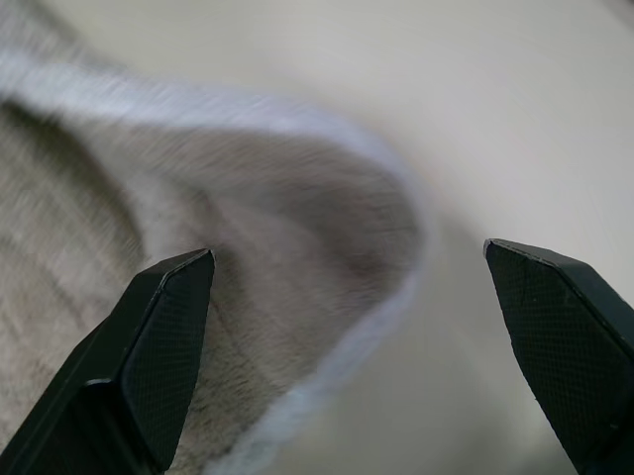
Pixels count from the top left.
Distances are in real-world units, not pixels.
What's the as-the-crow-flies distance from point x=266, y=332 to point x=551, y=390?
about 6.2 centimeters
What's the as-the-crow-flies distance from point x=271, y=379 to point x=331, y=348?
about 1.6 centimeters
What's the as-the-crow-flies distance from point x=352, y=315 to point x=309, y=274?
about 1.5 centimeters
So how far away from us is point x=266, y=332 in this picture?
about 9.7 centimeters
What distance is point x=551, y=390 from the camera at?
about 7.4 centimeters
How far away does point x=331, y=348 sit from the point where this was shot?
about 9.6 centimeters
